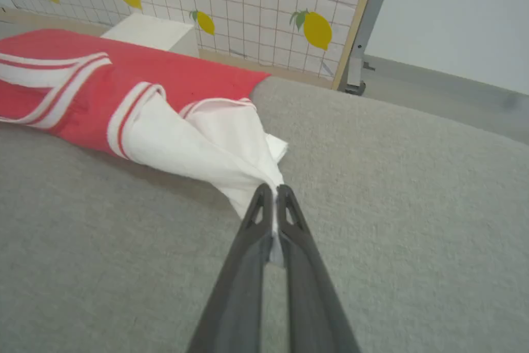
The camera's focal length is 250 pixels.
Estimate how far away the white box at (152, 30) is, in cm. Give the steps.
Actual span: about 24.8 cm
Opposite edges: (118, 23), (196, 40)
Span in the image = sqrt((196 - 118)^2 + (40 - 23)^2) = 80 px
Distance = focal length * actual span / span in the image = 250 * 24.8 / 80 = 77.5 cm
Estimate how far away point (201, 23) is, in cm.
78.1
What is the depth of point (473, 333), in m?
0.154
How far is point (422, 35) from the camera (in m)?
0.788
